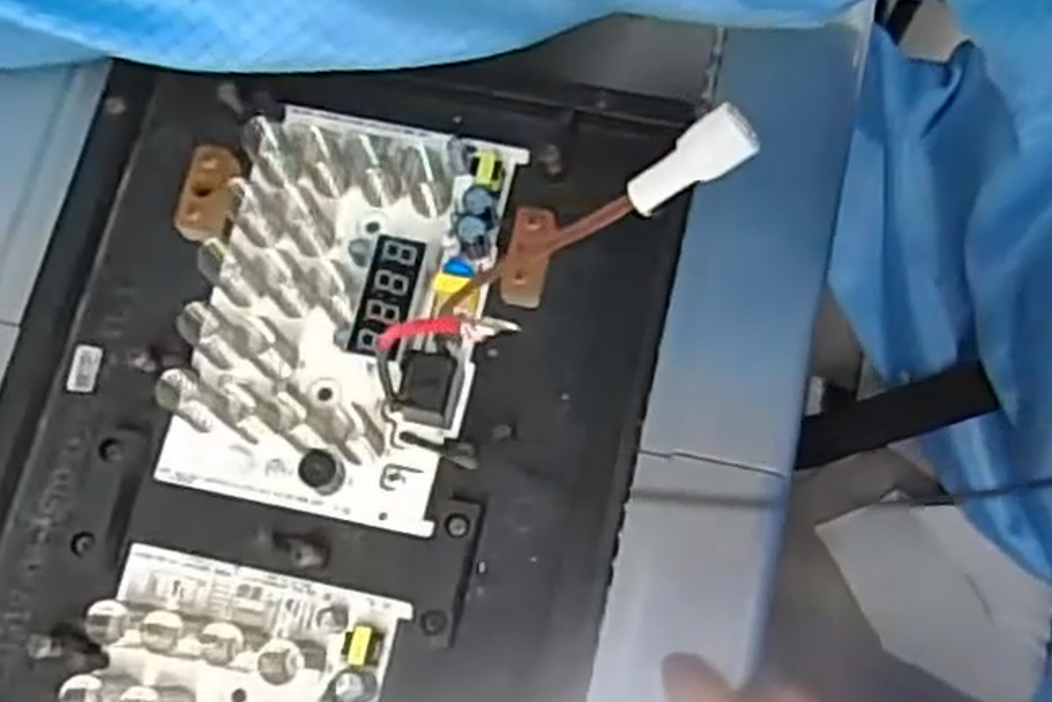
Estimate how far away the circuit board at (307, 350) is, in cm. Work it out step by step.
Edges: (364, 119), (279, 508)
Physical span ≈ 12.9 cm
Span in the image = √((364 − 279)² + (508 − 119)²) = 398 px
Focal length ≈ 1020 px
Distance = focal length × physical span ÷ span in the image = 1020 × 12.9 ÷ 398 = 33.1 cm
